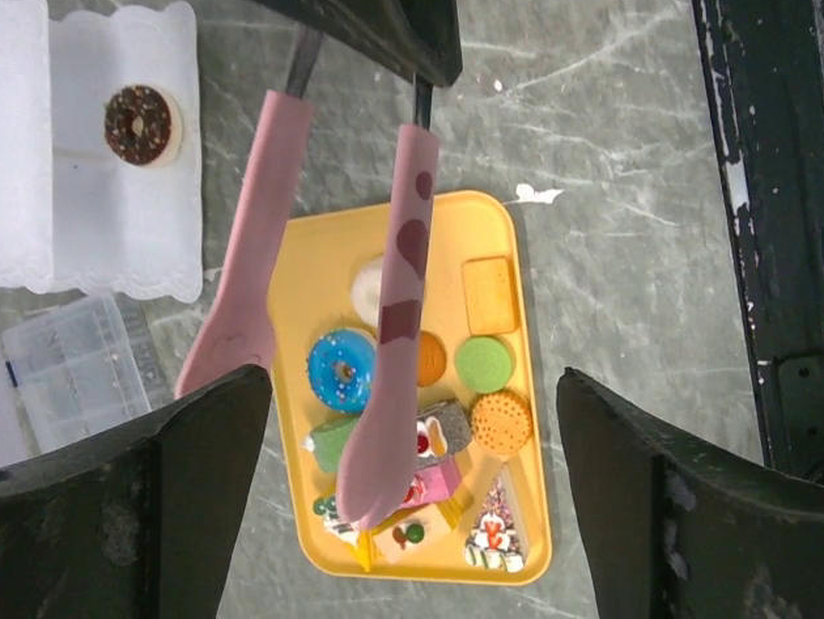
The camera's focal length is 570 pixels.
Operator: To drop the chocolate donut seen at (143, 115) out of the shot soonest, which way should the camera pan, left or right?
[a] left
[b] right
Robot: b
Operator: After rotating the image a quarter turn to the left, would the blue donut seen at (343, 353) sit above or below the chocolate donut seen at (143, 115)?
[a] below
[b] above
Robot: b
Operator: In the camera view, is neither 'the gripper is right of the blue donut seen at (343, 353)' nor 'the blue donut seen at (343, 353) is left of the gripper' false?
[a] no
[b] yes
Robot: b
